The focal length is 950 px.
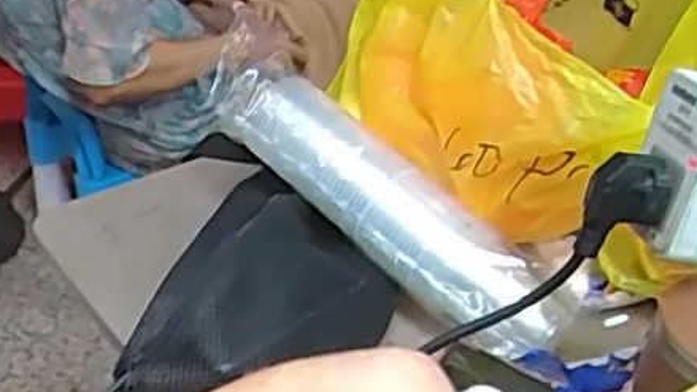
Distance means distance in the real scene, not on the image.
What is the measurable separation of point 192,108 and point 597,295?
0.743 metres

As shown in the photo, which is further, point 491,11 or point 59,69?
point 59,69

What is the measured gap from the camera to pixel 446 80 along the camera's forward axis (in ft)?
2.048

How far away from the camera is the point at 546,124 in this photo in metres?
0.600

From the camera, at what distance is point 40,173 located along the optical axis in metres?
1.514

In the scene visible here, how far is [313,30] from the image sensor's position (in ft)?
4.757

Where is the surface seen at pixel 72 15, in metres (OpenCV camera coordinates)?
(-0.329, -0.215, 1.112)

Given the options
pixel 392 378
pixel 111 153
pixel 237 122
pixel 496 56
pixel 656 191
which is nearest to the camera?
pixel 392 378

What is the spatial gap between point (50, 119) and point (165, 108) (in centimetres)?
25.8

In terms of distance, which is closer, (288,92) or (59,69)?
(288,92)

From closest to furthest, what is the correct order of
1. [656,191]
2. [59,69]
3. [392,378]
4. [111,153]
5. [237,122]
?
[392,378] → [656,191] → [237,122] → [59,69] → [111,153]

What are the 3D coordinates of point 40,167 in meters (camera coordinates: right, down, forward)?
(-0.494, -0.046, 1.505)

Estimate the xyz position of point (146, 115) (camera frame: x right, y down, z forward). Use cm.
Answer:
(-27.4, -11.0, 127.5)

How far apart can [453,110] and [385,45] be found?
116 mm

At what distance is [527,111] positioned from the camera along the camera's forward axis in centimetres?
60.4

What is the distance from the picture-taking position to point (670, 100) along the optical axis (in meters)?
0.477

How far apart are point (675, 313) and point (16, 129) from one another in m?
1.453

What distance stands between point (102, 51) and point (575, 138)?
0.677m

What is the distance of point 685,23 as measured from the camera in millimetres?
576

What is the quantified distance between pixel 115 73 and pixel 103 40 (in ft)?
0.141

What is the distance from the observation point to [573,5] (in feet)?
2.449

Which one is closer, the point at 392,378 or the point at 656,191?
the point at 392,378

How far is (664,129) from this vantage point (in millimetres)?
482
